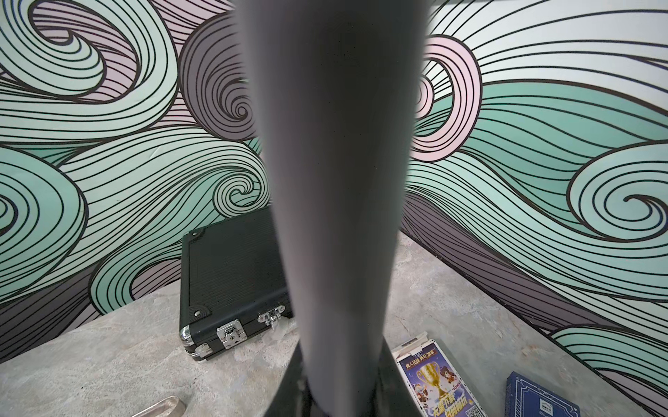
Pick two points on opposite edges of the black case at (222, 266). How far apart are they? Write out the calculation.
True span ≈ 20.5 cm
Edge pixels: (213, 223), (240, 342)
Span in pixels = √((240 - 213)² + (342 - 223)²) = 122 px
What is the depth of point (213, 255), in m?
0.379
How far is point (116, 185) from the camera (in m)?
0.362
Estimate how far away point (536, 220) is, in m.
0.312
